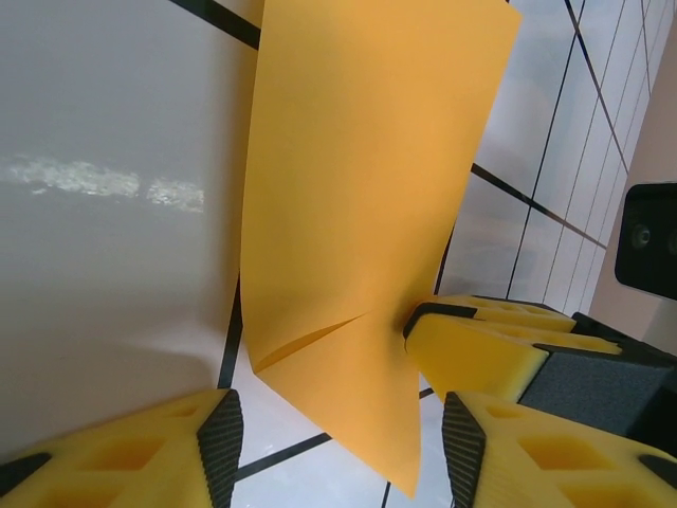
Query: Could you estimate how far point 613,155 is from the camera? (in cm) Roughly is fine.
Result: 42 cm
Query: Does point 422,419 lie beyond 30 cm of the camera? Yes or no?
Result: no
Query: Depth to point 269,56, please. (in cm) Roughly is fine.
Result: 8 cm
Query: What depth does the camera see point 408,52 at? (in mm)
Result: 107 mm
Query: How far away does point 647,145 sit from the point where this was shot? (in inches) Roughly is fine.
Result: 23 in
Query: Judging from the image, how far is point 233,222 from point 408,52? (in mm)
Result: 64 mm
